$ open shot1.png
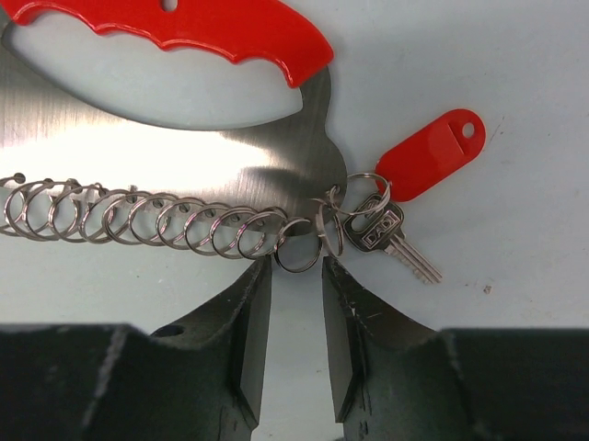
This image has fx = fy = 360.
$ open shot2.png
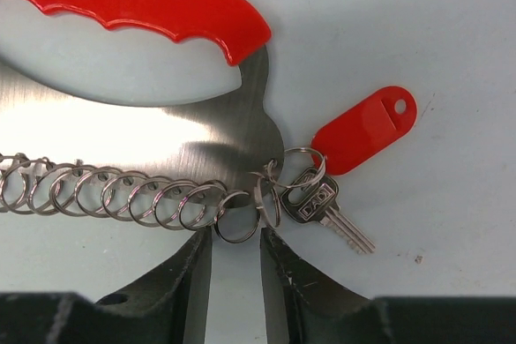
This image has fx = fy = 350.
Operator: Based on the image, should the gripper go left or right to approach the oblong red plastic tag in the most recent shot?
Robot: right
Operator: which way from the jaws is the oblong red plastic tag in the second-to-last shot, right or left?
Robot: right
